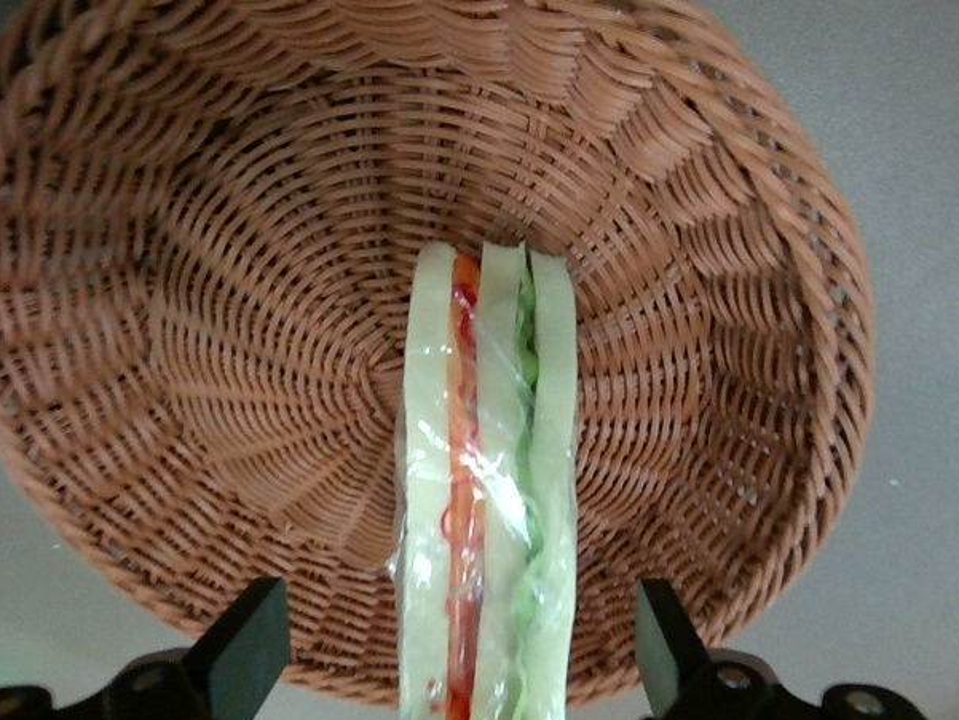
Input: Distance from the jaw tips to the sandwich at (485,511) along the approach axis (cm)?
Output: 1.1
